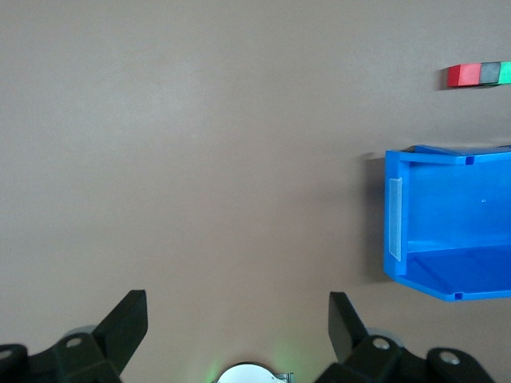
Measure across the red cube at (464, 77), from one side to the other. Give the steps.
Actual size: about 3.5 cm
Opposite edges: (464, 64), (464, 85)
Size in the image = 85 - 64 = 21 px
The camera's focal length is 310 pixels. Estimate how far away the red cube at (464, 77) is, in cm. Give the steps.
Depth = focal length * actual size / size in the image = 310 * 3.5 / 21 = 51.7 cm
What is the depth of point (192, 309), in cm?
67.4
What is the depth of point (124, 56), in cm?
55.2
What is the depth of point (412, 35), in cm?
53.9
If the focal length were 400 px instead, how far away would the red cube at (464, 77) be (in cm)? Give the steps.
Depth = focal length * actual size / size in the image = 400 * 3.5 / 21 = 66.7 cm
